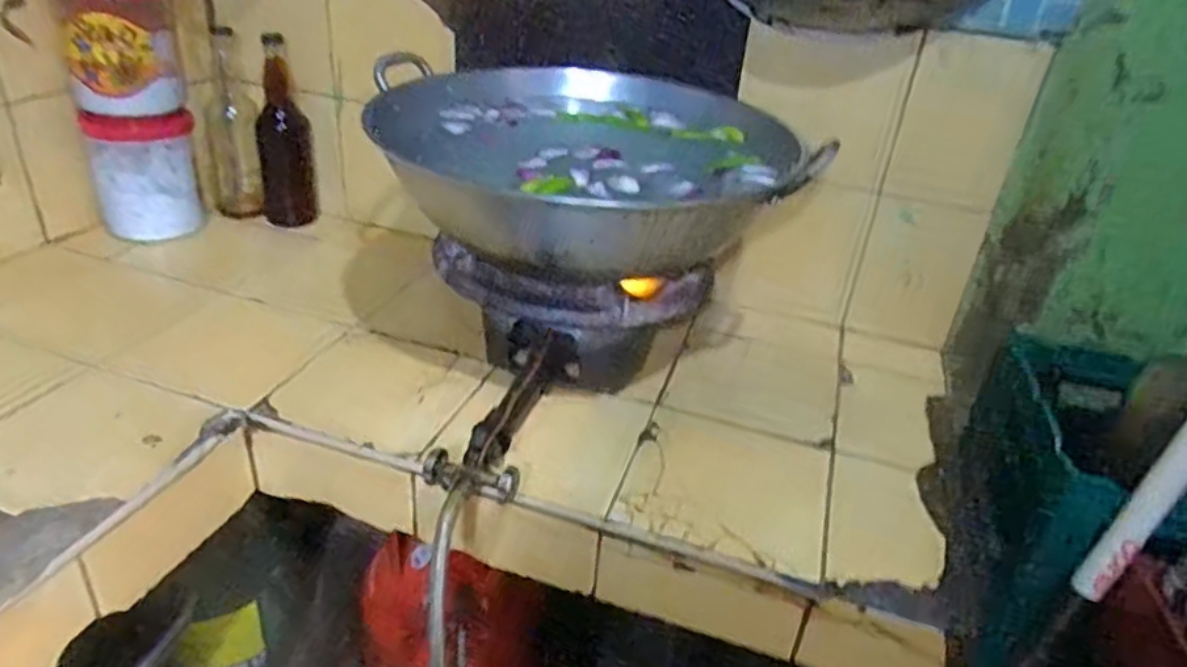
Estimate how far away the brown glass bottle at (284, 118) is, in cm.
119.0
